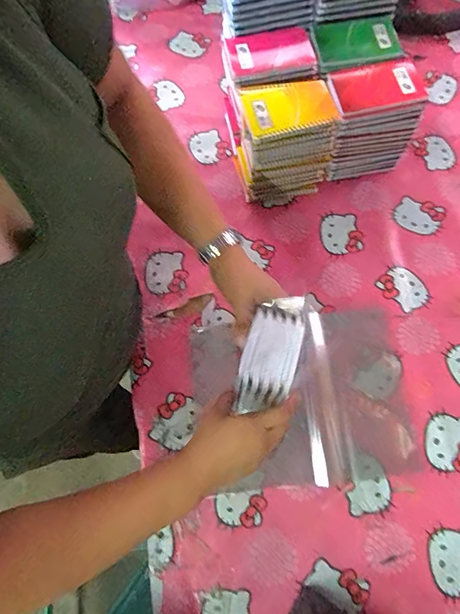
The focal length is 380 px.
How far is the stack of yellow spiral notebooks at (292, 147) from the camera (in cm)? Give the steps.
Endpoints: (285, 82), (285, 197)
Physical size ≈ 19.3 cm
Size in the image = 197 - 82 = 115 px
Depth = focal length × physical size / size in the image = 380 × 19.3 / 115 = 63.8 cm
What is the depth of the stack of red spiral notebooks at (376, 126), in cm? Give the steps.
Endpoints: (376, 63), (376, 173)
Physical size ≈ 18.9 cm
Size in the image = 173 - 63 = 110 px
Depth = focal length × physical size / size in the image = 380 × 18.9 / 110 = 65.3 cm
